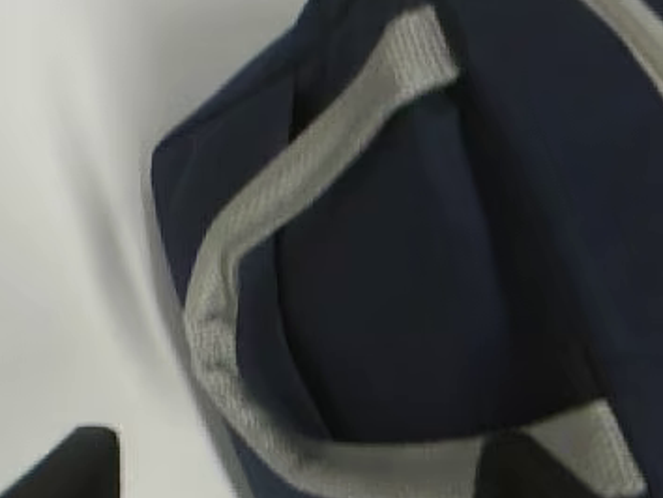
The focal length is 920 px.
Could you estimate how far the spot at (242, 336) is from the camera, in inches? 10.5 inches
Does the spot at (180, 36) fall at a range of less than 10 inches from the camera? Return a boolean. False
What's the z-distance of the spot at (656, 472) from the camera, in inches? 7.0 inches
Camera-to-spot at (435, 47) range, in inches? 7.5 inches
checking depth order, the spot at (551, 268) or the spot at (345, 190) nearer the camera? The spot at (551, 268)
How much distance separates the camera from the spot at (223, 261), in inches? 9.7 inches
